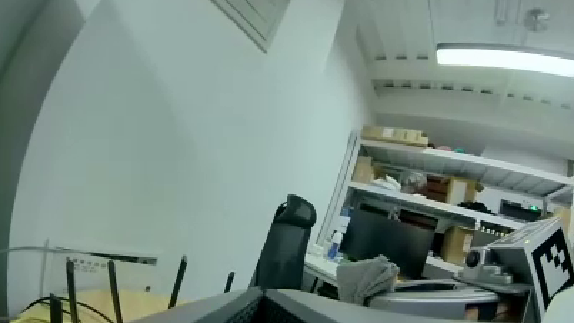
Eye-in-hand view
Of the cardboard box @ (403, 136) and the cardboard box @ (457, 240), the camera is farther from the cardboard box @ (403, 136).
